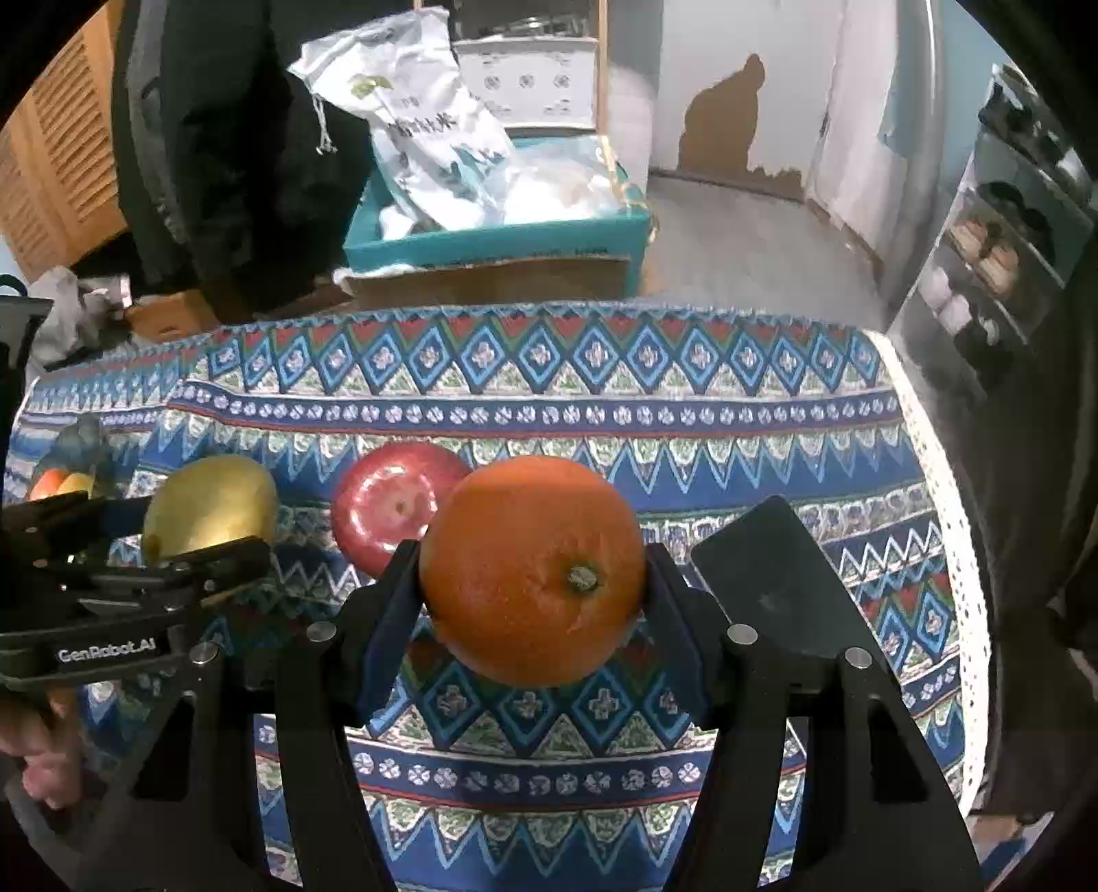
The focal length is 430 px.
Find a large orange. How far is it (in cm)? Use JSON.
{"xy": [532, 556], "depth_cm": 9.1}
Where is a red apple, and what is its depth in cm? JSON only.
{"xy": [390, 493], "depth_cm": 17.5}
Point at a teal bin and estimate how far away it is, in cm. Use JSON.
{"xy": [623, 233], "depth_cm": 42.8}
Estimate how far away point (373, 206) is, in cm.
48.5
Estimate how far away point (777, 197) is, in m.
1.279
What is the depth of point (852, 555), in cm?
19.4
